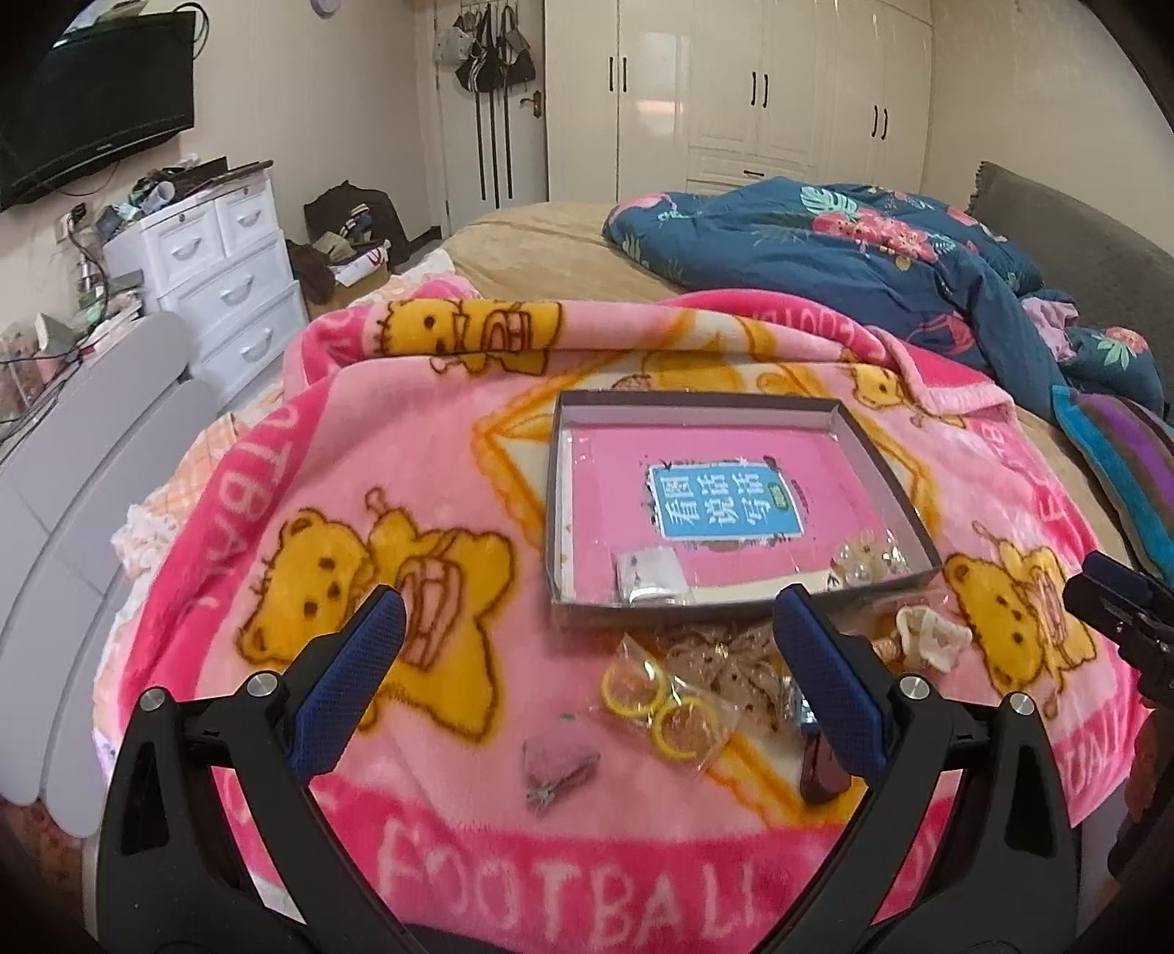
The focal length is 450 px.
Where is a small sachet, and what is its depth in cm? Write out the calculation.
Pixel: (654, 575)
Edges: (617, 581), (683, 573)
Size in pixels = √((683 - 617)² + (581 - 573)²) = 66 px
Physical size ≈ 4.3 cm
Depth = focal length · physical size / size in pixels = 450 · 4.3 / 66 = 29.3 cm
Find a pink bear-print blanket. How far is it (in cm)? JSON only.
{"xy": [411, 470], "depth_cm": 38.2}
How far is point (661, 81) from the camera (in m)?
1.782
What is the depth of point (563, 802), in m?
0.194
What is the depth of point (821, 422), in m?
0.446
